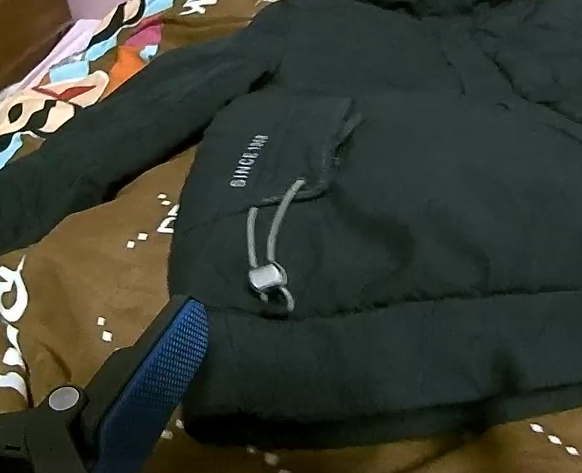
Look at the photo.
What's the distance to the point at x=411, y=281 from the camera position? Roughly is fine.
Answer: 157 mm
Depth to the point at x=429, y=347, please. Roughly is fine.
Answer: 148 mm
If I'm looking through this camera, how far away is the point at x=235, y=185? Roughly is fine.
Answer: 205 mm
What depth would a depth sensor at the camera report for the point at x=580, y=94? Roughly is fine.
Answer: 369 mm
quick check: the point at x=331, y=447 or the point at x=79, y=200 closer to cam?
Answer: the point at x=331, y=447
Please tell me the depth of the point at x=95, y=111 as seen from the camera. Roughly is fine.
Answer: 496 mm
